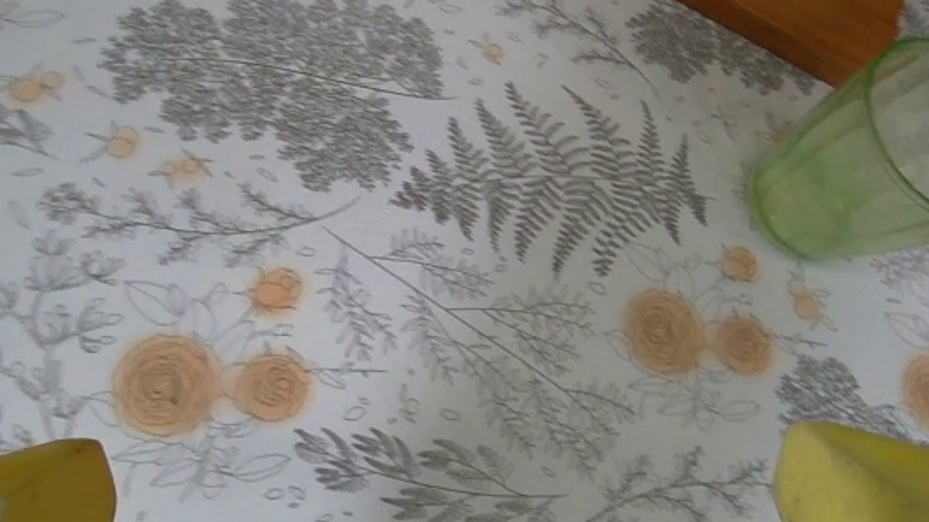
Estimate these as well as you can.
[INFO] the green cup horizontal side vs hand: right
[INFO] remaining gripper advance to the green cup (centimeters): 17
